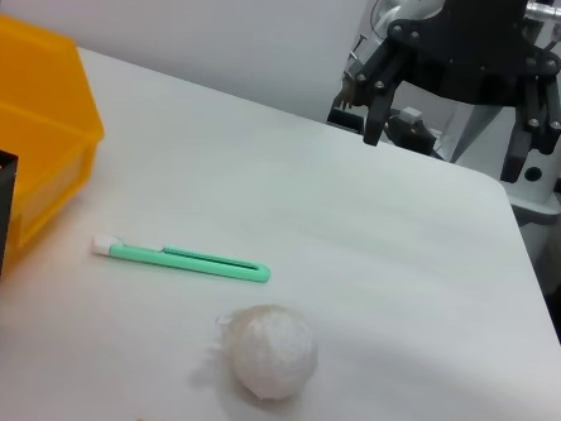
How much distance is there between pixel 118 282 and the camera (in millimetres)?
503

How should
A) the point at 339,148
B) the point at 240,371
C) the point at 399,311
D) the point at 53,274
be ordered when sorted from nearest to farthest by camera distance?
the point at 240,371 → the point at 53,274 → the point at 399,311 → the point at 339,148

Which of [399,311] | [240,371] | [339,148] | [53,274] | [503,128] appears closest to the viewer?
[240,371]

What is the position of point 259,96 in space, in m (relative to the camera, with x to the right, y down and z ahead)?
(-0.024, -0.133, 0.897)

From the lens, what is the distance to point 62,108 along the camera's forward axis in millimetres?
533

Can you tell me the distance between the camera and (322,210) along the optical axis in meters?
0.675

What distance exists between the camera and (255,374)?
16.91 inches

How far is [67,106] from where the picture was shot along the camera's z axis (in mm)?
532

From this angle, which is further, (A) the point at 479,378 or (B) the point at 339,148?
(B) the point at 339,148

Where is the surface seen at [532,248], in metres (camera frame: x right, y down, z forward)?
(0.704, 0.105, 2.213)

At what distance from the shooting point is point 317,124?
33.59 inches

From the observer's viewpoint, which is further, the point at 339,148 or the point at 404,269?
the point at 339,148

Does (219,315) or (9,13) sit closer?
(219,315)

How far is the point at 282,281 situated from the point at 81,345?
0.168m

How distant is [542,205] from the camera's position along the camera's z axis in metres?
2.173

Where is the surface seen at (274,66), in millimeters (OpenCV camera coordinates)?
(-6, -166, 879)

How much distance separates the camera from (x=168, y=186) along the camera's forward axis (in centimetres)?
63.5

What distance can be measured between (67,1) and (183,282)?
0.467m

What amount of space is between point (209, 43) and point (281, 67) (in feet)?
0.285

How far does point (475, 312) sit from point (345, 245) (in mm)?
112

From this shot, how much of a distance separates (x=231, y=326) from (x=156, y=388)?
0.058 meters

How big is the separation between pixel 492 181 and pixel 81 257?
49.9cm

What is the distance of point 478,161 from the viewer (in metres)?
2.174
